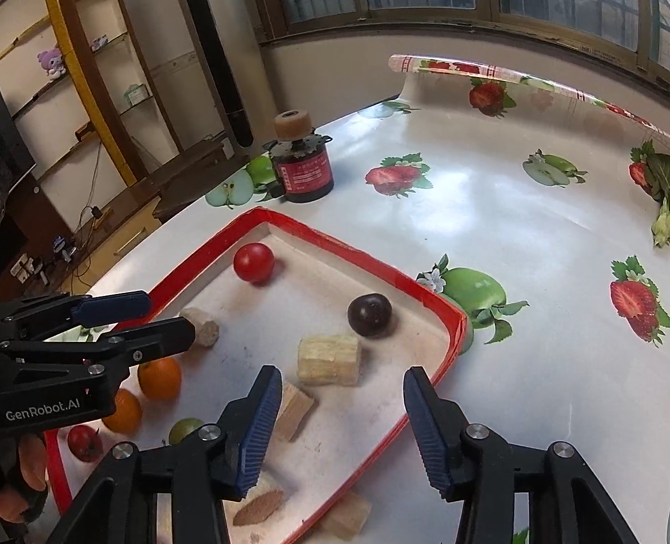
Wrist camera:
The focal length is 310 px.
- Taking pixel (169, 411) as the closer one, how much farther is pixel (223, 268)?
- around 8.4cm
- Check if pixel (590, 305) is closer to camera than the worktop seen at (532, 229).
- yes
- Which object, pixel (323, 480) or pixel (240, 178), has more distance to the camera?
- pixel (240, 178)
